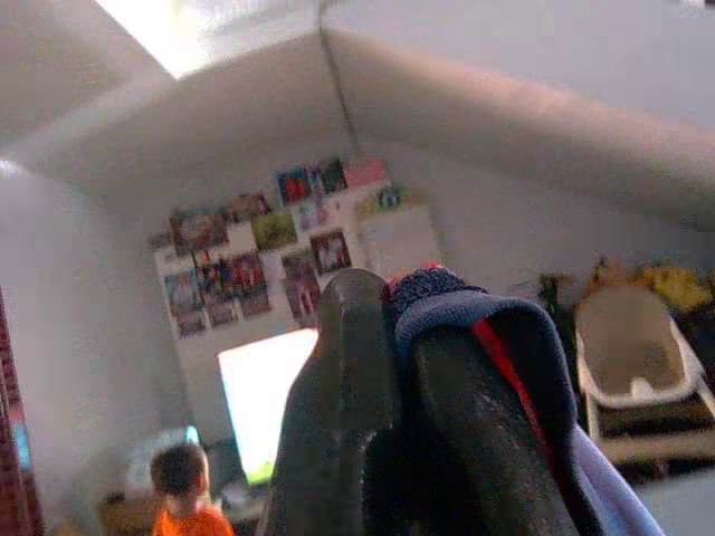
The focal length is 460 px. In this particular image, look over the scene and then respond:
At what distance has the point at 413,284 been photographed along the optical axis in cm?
7.9

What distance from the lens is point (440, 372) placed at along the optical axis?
2.43 inches

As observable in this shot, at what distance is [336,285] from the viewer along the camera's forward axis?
0.267 ft

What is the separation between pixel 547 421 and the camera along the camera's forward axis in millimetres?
68

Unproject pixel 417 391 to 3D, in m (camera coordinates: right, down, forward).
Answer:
(0.007, 0.016, 0.062)

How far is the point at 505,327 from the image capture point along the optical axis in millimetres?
70

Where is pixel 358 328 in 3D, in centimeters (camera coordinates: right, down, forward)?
(-0.1, 0.9, 6.8)

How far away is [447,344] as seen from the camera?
6.6cm

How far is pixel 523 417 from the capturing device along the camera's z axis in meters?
0.06

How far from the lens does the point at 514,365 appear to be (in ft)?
0.23

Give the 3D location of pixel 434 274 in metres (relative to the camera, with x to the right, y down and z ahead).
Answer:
(0.013, 0.001, 0.080)

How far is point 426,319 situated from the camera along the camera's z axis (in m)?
0.07
